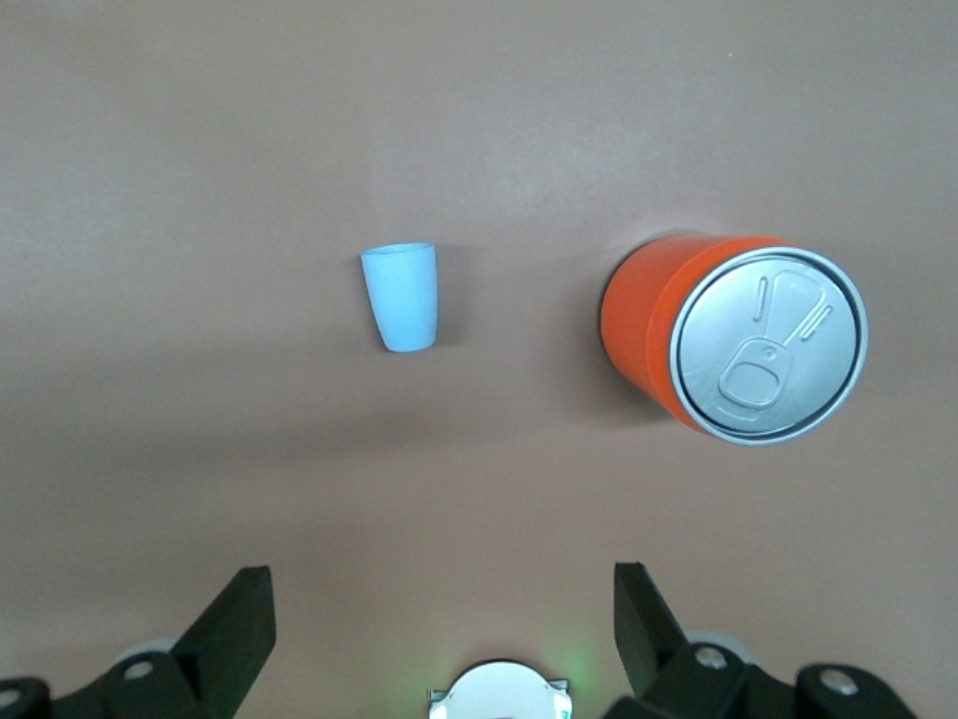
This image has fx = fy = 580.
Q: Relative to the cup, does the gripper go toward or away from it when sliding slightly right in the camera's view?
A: away from
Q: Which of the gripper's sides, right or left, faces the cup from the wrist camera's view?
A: left
